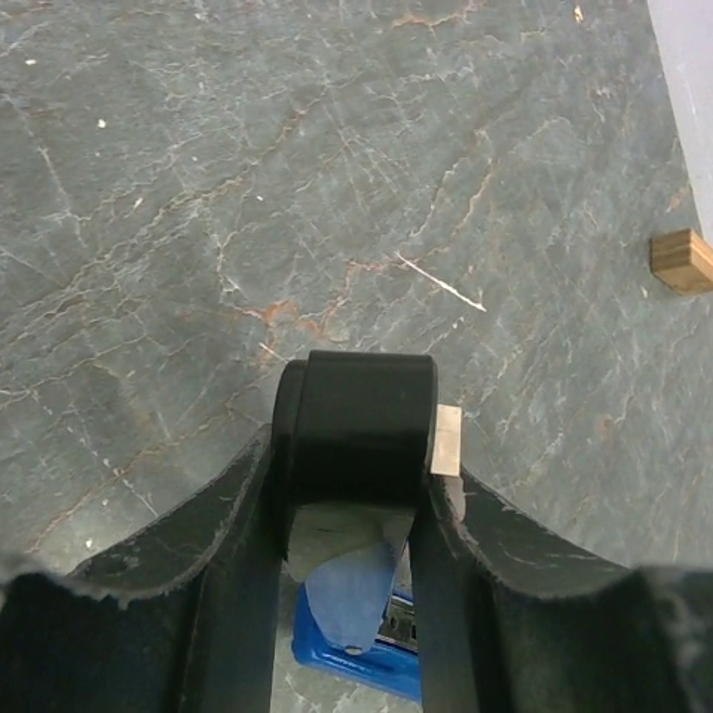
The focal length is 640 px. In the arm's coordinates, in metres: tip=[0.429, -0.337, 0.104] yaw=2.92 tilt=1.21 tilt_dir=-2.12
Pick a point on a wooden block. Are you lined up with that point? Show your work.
Wooden block: at (684, 256)
Going straight down, the gripper lands at: (175, 456)
Gap right in the image: about 0.378 m
Gap up in the image: about 0.154 m
Image right, in the arm's axes = (cos(yaw), sin(yaw)) = (cos(2.92), sin(2.92)) = (-0.976, 0.220)
Image up, in the arm's axes = (-sin(yaw), cos(yaw)) = (-0.220, -0.976)
Move = gap right * image right + gap up * image up = 0.378 * (-0.976, 0.220) + 0.154 * (-0.220, -0.976) = (-0.403, -0.067) m
Goal = tip + move = (0.429, -0.337) + (-0.403, -0.067) = (0.026, -0.404) m
Distance to move = sqrt((-0.403)^2 + (-0.067)^2) = 0.409 m
Lined up (within 0.02 m)? 0.409 >= 0.02, so no
